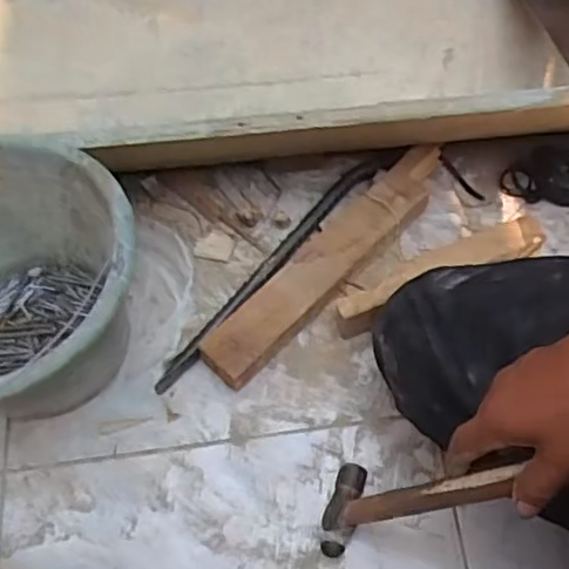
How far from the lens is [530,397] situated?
419mm

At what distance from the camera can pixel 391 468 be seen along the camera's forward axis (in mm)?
644

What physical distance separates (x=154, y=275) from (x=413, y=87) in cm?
34.6

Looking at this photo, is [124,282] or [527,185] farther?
[527,185]

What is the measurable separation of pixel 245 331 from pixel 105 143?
8.37 inches

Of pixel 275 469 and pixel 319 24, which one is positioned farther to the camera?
pixel 319 24

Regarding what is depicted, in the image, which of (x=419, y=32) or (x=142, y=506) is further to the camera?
(x=419, y=32)

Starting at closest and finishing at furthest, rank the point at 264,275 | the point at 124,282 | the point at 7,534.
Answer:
the point at 124,282 < the point at 7,534 < the point at 264,275

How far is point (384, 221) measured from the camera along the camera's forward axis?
2.412 ft

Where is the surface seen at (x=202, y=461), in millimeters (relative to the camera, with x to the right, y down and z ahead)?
(-75, 164, 662)

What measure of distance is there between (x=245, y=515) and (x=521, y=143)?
495 mm

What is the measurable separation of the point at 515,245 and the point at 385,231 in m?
0.132

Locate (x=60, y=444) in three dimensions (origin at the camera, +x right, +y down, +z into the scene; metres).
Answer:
(-0.208, 0.150, 0.686)

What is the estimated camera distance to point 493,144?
2.592 feet

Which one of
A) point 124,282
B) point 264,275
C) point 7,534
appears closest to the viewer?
point 124,282

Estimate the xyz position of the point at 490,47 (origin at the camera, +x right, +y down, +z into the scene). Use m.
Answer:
(0.219, -0.250, 0.753)

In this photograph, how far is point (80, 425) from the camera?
2.294 feet

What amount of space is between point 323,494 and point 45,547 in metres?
0.245

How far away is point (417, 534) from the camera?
607 millimetres

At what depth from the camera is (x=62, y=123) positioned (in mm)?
789

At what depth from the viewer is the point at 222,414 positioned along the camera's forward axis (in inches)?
26.74

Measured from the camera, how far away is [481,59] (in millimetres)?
757

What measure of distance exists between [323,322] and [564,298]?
0.894ft
